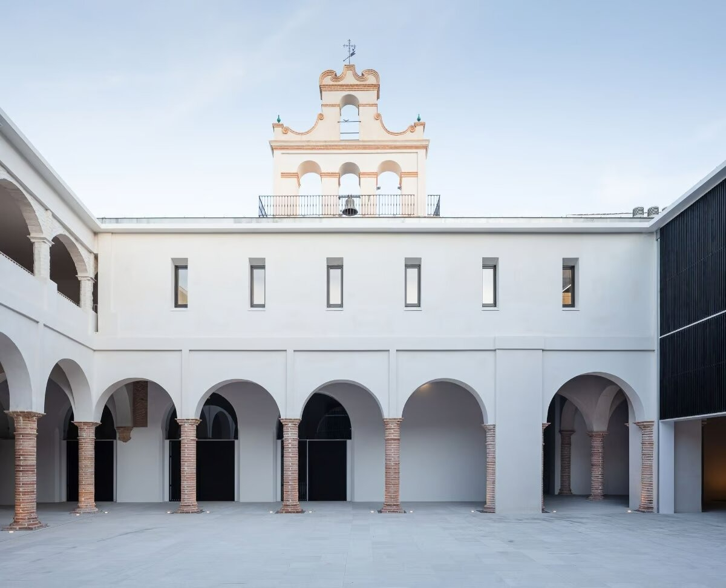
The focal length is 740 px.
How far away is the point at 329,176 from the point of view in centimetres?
2397

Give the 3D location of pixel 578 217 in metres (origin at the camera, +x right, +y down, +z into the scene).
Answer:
(6.02, -2.13, 20.67)

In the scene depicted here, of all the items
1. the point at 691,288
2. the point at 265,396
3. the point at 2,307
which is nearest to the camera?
the point at 2,307

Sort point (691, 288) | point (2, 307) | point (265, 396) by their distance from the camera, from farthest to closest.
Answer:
point (265, 396) > point (691, 288) > point (2, 307)

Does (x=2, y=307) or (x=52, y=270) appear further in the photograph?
(x=52, y=270)

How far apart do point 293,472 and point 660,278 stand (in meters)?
11.2

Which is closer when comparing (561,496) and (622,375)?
(622,375)

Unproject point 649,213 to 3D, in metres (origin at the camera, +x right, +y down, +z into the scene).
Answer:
(8.72, -2.45, 22.56)

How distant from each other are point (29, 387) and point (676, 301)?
51.4 feet

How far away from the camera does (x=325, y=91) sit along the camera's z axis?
24.3 metres

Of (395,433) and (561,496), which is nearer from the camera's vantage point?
(395,433)

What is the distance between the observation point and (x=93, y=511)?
769 inches

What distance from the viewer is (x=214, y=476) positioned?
2283cm

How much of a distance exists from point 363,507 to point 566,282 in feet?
27.8

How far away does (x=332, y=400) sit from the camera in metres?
23.0

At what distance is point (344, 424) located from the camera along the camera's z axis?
75.5ft

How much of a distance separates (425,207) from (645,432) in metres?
9.42

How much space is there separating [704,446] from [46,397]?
22.0 metres

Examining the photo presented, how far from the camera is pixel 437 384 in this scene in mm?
23000

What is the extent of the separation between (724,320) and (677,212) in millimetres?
3769

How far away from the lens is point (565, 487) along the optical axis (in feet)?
78.3

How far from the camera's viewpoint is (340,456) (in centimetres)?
2298

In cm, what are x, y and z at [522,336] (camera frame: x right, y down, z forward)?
(429, 116, 1994)
